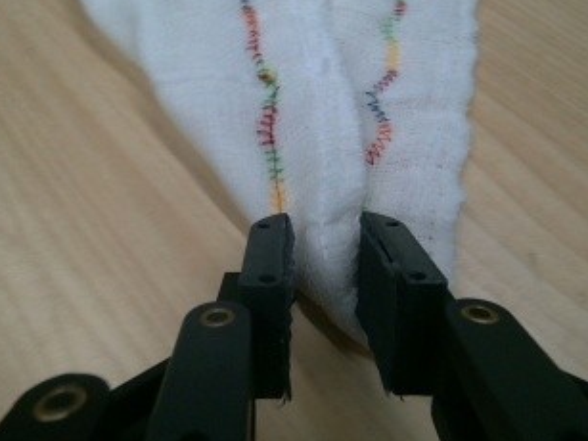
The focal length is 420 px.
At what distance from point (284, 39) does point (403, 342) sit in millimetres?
101

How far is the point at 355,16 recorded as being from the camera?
5.59 inches

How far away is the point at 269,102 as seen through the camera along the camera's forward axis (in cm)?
12.1

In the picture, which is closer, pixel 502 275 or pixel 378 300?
pixel 378 300

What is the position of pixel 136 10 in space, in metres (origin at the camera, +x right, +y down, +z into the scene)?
(-0.051, -0.068, 0.134)

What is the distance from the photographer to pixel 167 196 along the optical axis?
123 millimetres

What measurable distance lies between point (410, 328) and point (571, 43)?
14.1 centimetres

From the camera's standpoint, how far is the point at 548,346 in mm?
111

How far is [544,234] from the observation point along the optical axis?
0.12 meters

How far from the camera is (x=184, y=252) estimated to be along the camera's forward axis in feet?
0.39

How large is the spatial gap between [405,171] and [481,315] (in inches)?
2.09

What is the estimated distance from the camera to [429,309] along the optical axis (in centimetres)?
7.0

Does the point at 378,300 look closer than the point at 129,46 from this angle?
Yes

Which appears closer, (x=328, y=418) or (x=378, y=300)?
(x=378, y=300)

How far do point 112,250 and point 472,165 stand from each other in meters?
0.11

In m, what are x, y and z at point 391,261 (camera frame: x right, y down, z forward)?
(0.018, 0.007, 0.076)

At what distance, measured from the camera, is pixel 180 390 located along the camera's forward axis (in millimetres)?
51

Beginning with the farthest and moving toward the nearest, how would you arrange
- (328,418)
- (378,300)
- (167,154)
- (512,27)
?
(512,27) > (167,154) > (328,418) > (378,300)

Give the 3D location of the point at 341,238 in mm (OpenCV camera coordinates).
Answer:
(11, 4, 96)

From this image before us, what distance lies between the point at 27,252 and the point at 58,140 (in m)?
0.04

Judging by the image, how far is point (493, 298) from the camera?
0.12 m

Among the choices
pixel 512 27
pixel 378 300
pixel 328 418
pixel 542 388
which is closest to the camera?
pixel 542 388

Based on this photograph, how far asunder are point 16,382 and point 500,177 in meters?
0.15
